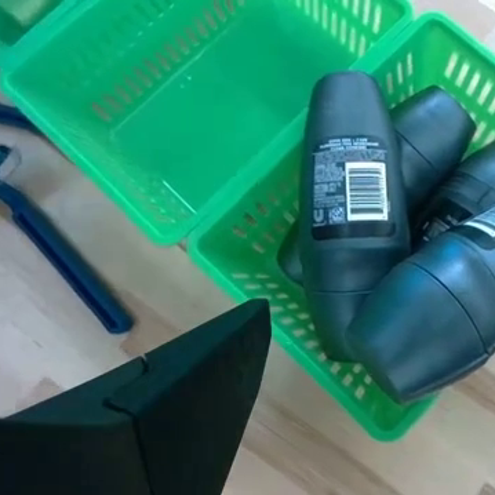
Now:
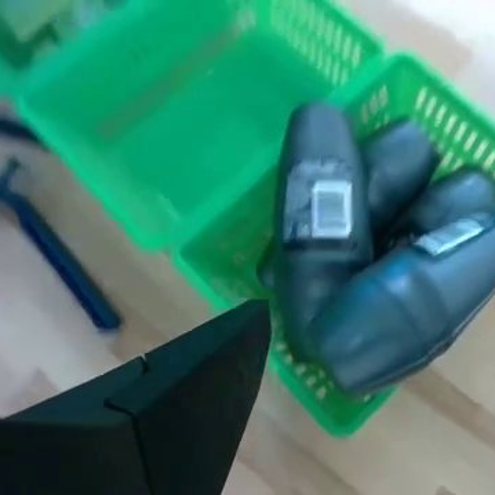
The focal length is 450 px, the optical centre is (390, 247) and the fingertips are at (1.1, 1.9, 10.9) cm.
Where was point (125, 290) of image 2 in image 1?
[138, 288]
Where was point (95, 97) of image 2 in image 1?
[90, 73]
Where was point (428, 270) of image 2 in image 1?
[483, 258]
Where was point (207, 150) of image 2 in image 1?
[217, 131]
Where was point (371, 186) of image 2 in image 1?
[404, 164]
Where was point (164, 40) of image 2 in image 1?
[165, 8]
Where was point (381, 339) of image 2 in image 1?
[436, 335]
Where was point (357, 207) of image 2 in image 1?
[393, 188]
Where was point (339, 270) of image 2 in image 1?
[377, 259]
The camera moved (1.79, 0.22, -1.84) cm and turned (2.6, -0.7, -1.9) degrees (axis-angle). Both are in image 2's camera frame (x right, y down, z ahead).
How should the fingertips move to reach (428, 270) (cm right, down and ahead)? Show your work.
In image 1: (483, 258)
Lens distortion: small
Corrected for the turn = (483, 258) rotated by (-2.6, 0.7, 1.9) degrees = (488, 282)
Parallax in x = 488 - 428 = 60 px
Pixels from centre = 488 - 390 = 98 px
Depth = (focal length * move right - pixels from centre * move ahead) / parallax = (450 * 1.79 - 98 * (-1.84)) / 60 = (805.5 - (-180.32)) / 60 = 985.82 / 60 = 16.4 cm
Right of the camera = (x - centre x) * depth / focal length = (428 - 390) * 16.4 / 450 = 1.4 cm
Down from the camera = (y - centre y) * depth / focal length = (270 - 247) * 16.4 / 450 = 0.8 cm
From the fingertips = (right, down, depth) - fingertips = (1.4, 0.8, 16.4) - (1.1, 1.9, 10.9) = (0.3, -1.1, 5.5) cm
Is that point where the fingertips would close? no
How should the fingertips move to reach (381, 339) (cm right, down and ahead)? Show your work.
In image 1: (436, 335)
Lens distortion: small
Corrected for the turn = (436, 335) rotated by (-2.6, 0.7, 1.9) degrees = (439, 358)
Parallax in x = 439 - 381 = 58 px
Pixels from centre = 439 - 390 = 49 px
Depth = (focal length * move right - pixels from centre * move ahead) / parallax = (450 * 1.79 - 49 * (-1.84)) / 58 = (805.5 - (-90.16)) / 58 = 895.66 / 58 = 15.4 cm
Right of the camera = (x - centre x) * depth / focal length = (381 - 390) * 15.4 / 450 = -0.3 cm
Down from the camera = (y - centre y) * depth / focal length = (339 - 247) * 15.4 / 450 = 3.1 cm
From the fingertips = (right, down, depth) - fingertips = (-0.3, 3.1, 15.4) - (1.1, 1.9, 10.9) = (-1.4, 1.2, 4.5) cm
Is that point where the fingertips would close? no
